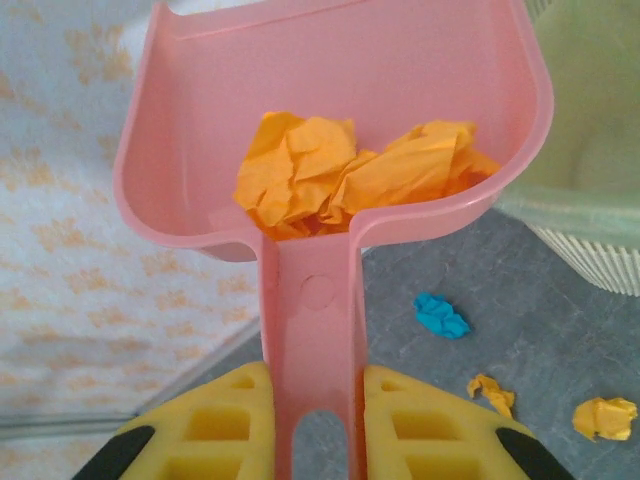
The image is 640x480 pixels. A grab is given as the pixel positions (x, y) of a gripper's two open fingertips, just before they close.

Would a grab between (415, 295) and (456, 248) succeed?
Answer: No

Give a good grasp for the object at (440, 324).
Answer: [[425, 334], [455, 295]]

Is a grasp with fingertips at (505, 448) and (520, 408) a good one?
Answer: No

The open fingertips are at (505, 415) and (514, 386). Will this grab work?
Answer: Yes

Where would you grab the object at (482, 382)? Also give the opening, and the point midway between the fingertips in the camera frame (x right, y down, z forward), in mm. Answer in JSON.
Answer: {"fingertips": [[487, 409], [500, 372]], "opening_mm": 43, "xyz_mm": [186, 168, 424]}

